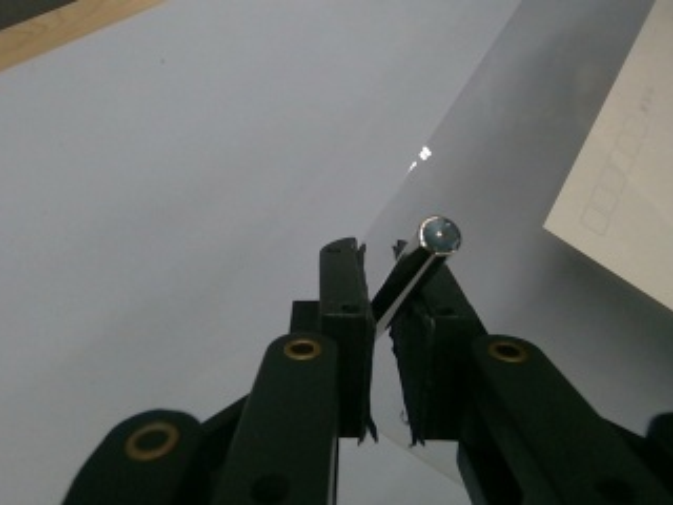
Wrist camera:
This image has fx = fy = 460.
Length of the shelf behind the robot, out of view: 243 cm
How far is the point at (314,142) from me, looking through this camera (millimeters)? roughly 260 mm
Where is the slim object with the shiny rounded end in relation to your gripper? It is between the two fingers of my gripper.
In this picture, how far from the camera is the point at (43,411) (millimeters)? roughly 185 mm
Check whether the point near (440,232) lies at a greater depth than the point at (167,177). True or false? false
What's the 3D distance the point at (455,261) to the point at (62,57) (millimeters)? roughly 280 mm
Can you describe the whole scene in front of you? My black gripper is holding a slim black-and-silver object with a shiny rounded end above a pale surface. A clear, glossy sheet seems to cover part of the surface, and a cream-coloured piece of paper or card with faint box outlines lies to the right. A strip of light wood shows in the top left corner.
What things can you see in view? Black gripper fingers, a slim black-and-silver object, cream paper or card, a pale surface, a light wood strip
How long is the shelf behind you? The shelf behind me is 243 cm long.
